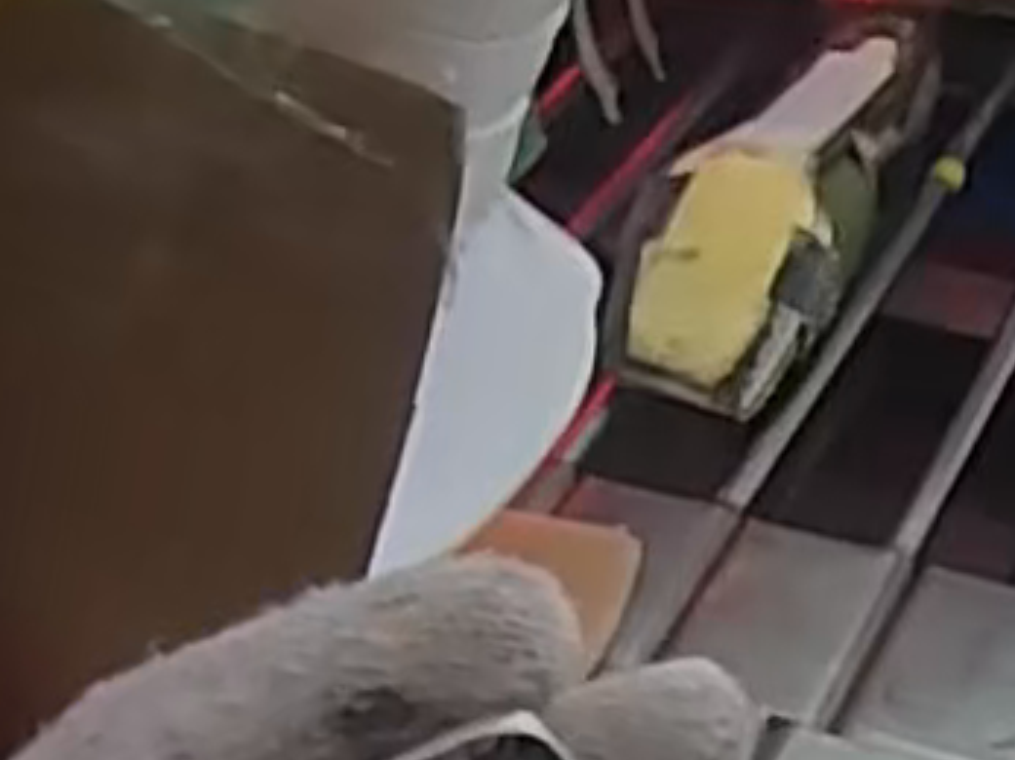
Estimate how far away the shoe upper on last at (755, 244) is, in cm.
83.2
